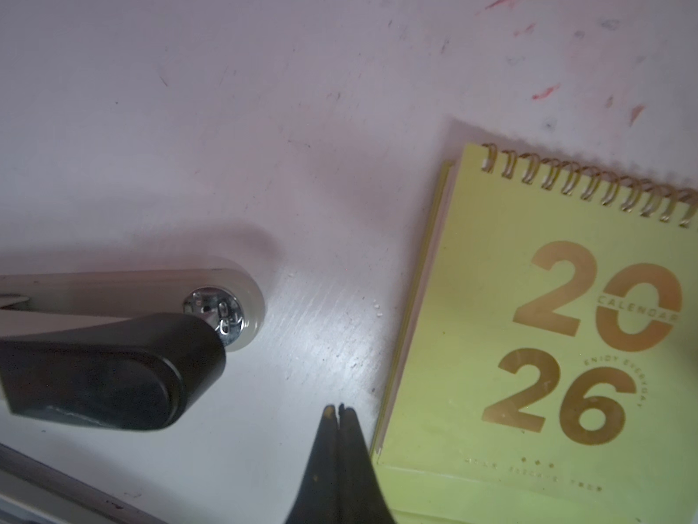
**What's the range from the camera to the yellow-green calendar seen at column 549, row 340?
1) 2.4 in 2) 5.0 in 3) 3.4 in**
2

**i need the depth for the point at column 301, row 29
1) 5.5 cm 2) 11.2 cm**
2

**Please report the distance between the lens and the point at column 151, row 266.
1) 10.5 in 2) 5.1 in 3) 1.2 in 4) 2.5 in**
2

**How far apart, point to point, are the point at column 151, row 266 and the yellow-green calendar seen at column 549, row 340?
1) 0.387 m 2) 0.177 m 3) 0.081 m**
2

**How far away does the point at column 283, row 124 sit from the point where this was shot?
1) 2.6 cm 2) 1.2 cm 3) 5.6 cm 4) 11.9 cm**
4

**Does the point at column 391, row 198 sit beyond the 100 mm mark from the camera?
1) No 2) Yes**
2

